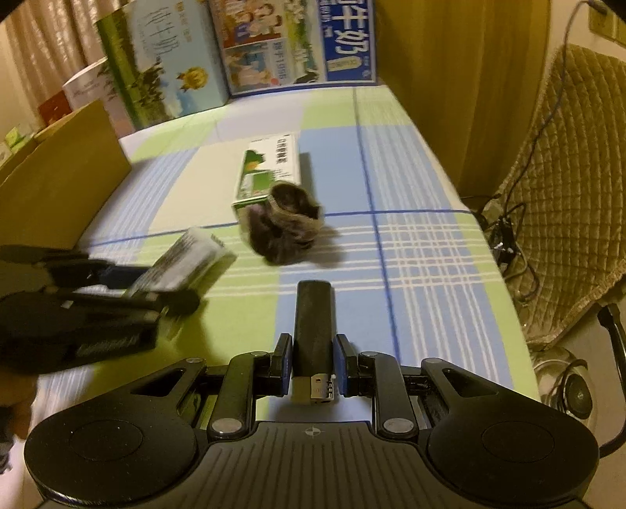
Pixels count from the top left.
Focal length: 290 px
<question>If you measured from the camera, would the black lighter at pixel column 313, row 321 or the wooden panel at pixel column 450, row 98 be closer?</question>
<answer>The nearer one is the black lighter.</answer>
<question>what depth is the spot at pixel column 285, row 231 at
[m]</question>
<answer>Its depth is about 0.197 m.</answer>
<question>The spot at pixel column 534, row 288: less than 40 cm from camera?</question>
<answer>No</answer>
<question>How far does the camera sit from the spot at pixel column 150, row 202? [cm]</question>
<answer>The depth is 30.1 cm.</answer>
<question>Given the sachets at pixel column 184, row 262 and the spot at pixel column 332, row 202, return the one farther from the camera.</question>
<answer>The farther one is the spot at pixel column 332, row 202.</answer>
